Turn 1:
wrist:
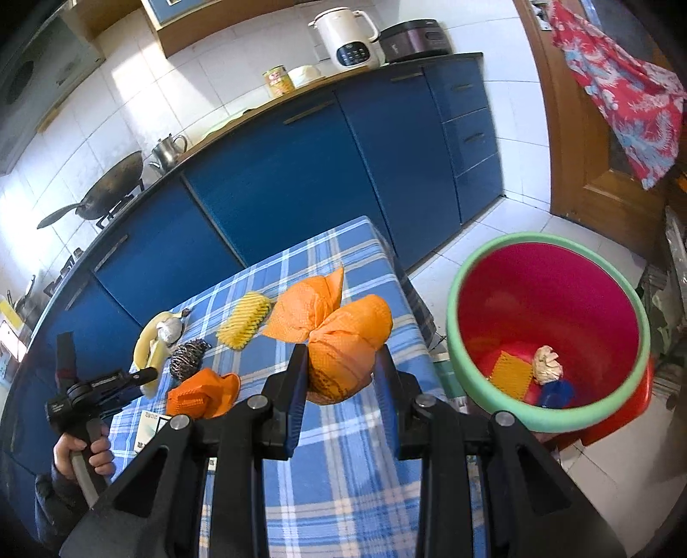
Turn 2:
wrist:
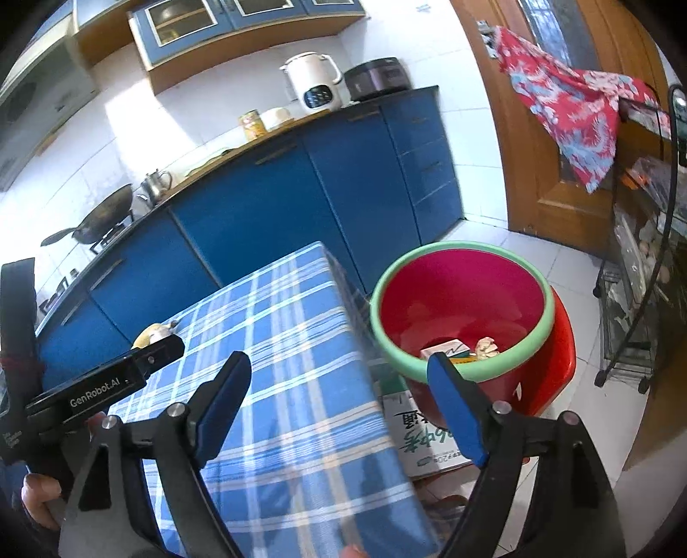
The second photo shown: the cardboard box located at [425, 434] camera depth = 404mm
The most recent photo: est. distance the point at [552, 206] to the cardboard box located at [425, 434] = 1105mm
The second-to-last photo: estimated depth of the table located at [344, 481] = 159mm
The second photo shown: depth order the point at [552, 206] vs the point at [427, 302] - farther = the point at [552, 206]
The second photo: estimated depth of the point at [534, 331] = 213mm
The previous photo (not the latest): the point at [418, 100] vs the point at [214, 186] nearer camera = the point at [214, 186]
